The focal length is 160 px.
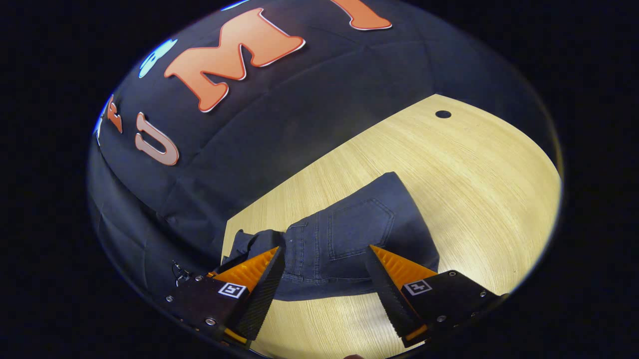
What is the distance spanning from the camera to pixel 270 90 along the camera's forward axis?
0.354 meters

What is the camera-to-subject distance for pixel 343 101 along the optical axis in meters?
0.425

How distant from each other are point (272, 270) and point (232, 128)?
0.470 meters

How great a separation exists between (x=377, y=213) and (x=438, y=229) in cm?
12.9

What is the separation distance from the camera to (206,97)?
307mm

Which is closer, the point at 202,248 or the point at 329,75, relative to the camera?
the point at 329,75

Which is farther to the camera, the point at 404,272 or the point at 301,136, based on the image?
the point at 301,136

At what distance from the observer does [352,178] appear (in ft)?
1.340

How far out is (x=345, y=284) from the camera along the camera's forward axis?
20.1cm

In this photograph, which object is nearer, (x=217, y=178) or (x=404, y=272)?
(x=404, y=272)

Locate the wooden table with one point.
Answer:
[474, 164]

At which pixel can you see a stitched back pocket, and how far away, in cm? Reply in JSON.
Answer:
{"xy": [356, 225], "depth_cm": 25.0}

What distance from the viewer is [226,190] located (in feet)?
2.005

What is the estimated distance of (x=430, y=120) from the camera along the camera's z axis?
372 millimetres

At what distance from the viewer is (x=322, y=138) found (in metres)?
0.506

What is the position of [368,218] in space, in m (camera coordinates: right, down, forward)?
(0.077, 0.064, 0.245)

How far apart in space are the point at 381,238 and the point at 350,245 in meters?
0.051

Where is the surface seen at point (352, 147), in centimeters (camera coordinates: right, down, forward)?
(10.1, -13.3, 49.9)

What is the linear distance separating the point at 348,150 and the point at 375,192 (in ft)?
0.859
